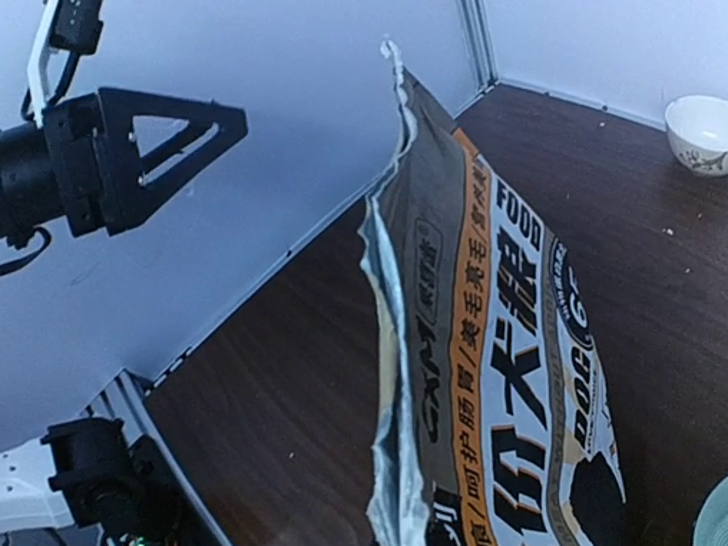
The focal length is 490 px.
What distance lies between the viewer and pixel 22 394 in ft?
1.606

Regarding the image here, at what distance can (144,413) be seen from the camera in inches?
20.66

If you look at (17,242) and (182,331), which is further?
(182,331)

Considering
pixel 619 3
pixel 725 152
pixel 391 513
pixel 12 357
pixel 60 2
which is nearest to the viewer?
pixel 391 513

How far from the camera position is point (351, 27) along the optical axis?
0.587 m

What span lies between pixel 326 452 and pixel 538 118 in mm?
525

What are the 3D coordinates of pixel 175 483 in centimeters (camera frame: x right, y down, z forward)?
(-19.7, 21.4, 44.4)

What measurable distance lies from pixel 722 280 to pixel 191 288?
61.4cm

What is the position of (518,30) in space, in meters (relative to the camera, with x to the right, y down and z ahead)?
(0.231, -0.375, 0.660)

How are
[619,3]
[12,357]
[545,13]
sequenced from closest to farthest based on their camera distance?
[12,357] → [619,3] → [545,13]

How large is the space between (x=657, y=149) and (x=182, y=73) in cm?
57.8

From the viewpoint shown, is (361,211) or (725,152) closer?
(725,152)

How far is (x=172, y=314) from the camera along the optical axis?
595 mm

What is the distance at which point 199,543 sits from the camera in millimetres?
392

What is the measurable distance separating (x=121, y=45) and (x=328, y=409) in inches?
16.67

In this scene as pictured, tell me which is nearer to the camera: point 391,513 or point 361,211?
point 391,513

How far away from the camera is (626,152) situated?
54.4cm

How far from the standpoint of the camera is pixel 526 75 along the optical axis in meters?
0.712

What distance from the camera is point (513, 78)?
2.414 feet

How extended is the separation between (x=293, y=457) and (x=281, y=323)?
164 mm

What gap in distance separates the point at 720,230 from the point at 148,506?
0.642 m

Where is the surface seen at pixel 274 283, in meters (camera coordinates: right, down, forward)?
(-0.110, 0.012, 0.590)

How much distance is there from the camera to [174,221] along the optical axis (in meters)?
0.548
